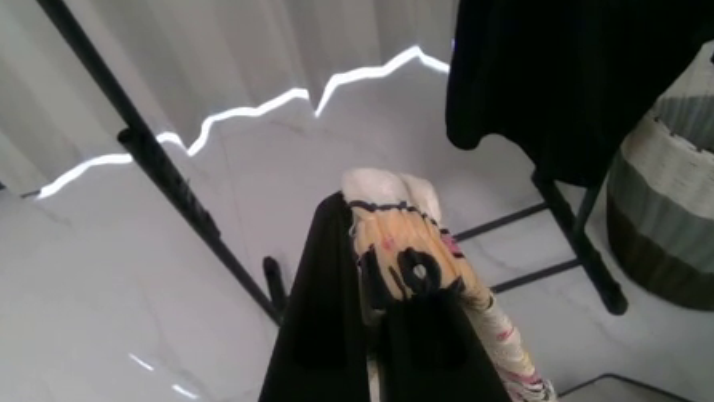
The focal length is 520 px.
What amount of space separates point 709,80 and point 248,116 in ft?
3.898

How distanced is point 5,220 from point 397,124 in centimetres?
125.2

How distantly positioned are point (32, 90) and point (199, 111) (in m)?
0.462

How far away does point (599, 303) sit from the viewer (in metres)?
1.202

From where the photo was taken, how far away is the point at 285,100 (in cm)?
165.6

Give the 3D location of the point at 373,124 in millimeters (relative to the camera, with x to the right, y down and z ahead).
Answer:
(49, -228, 1583)

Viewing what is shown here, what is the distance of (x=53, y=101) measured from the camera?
139.8cm

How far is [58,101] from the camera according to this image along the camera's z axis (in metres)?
1.399

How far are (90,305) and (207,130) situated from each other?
63.8 centimetres

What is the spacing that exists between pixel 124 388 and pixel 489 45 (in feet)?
3.643

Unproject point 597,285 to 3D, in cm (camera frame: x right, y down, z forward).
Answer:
(54.4, 19.4, 121.6)

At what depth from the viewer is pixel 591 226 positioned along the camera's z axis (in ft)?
4.175

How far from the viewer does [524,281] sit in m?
1.248

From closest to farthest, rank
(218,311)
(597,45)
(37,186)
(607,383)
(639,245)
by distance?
(597,45) → (607,383) → (639,245) → (218,311) → (37,186)

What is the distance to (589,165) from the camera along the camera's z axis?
922 mm

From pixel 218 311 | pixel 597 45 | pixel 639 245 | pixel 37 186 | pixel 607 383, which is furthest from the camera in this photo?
pixel 37 186

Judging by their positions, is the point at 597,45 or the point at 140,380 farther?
the point at 140,380

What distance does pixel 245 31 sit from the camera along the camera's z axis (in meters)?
1.431

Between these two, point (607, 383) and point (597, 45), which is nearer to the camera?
point (597, 45)

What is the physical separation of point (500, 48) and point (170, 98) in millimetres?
1018

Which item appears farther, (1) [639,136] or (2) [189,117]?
(2) [189,117]

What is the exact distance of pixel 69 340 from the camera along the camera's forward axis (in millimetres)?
1300

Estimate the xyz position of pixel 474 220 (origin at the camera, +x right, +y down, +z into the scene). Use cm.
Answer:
(29.9, 5.1, 136.0)
